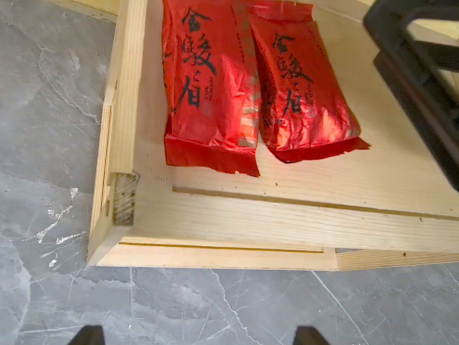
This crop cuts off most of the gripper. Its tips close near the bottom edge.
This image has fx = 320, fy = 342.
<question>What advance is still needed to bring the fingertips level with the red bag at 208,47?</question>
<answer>97 mm.</answer>
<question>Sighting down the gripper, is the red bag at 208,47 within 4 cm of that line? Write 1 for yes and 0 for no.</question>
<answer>0</answer>
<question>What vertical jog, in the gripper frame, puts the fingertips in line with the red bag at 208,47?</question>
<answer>Up by 65 mm.</answer>
